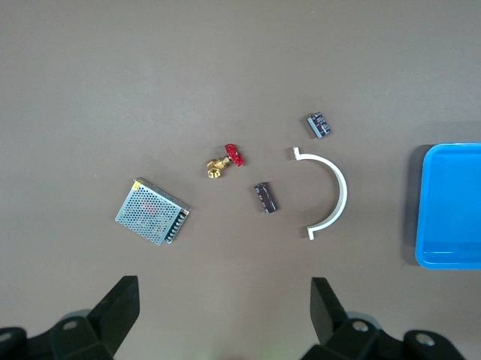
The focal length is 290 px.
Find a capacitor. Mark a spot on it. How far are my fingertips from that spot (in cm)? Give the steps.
Where the fingertips would meet: at (224, 293), depth ≈ 16.4 cm
Capacitor: at (265, 199), depth ≈ 61.1 cm
Ahead = object depth - fingertip depth = 61.1 - 16.4 = 44.7 cm
Right of the fingertips ≈ 5.8 cm
Down from the fingertips ≈ -2.9 cm
Distance = √(ahead² + right² + down²) = √(44.7² + 5.8² + (-2.9)²) = 45.2 cm
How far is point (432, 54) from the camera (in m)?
0.568
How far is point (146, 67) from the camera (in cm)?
59.1
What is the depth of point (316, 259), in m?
0.647
